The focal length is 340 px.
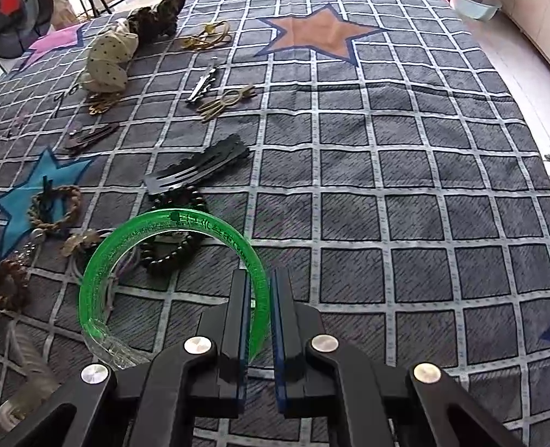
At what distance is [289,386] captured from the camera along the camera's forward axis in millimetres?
72

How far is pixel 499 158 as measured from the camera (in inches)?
8.67

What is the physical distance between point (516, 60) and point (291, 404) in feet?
5.810

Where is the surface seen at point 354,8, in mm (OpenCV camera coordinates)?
(107, -273, 359)

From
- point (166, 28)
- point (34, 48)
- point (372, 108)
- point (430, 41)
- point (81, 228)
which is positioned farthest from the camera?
point (34, 48)

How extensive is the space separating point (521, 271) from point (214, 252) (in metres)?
0.202

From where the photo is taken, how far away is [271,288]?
114mm

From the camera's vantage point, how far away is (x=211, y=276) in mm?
198

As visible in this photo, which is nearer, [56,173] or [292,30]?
[56,173]

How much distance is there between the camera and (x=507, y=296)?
0.551 ft

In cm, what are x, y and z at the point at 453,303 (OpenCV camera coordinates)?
(10.5, 4.8, 17.3)

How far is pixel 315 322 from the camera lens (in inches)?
3.71

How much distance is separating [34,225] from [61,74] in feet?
0.907

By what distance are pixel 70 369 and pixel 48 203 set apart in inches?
5.72

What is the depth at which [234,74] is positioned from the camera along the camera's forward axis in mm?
302

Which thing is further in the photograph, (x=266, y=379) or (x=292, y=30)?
(x=292, y=30)

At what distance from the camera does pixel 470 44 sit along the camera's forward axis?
0.300 m

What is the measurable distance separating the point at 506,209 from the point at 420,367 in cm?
18.7

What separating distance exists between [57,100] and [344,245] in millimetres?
371

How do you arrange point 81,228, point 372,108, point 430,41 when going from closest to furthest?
point 81,228 < point 372,108 < point 430,41

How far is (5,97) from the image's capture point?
0.375 m

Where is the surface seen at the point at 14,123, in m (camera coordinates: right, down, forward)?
(-0.337, -0.124, 0.324)

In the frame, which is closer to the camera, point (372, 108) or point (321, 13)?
point (372, 108)
